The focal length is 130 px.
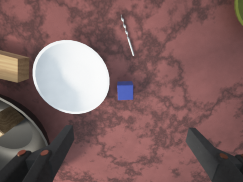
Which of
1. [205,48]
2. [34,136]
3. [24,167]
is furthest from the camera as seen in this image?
[34,136]

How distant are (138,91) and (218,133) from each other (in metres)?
0.173

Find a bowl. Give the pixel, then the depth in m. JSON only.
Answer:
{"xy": [70, 77], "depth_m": 0.191}

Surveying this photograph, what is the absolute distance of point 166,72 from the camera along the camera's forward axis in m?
0.195

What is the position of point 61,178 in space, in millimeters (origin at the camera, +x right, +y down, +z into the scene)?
(-124, 182, 264)

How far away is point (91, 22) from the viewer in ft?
0.562

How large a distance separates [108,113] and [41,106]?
11.0 centimetres

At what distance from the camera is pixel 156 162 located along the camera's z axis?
0.254 meters

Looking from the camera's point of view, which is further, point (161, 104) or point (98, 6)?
point (161, 104)

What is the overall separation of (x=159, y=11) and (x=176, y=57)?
6.7 centimetres

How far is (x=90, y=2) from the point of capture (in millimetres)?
164

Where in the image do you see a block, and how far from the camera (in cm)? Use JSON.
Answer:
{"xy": [125, 90], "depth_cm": 18.0}

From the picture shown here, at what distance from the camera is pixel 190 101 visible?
212 millimetres

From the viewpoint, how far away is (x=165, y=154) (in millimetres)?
248

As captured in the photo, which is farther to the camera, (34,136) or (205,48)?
(34,136)

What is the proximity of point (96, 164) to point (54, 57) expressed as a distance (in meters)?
0.210

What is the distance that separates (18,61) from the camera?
16.7 centimetres

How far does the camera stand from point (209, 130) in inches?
9.10

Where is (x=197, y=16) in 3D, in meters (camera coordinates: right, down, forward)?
(0.102, -0.100, 0.171)
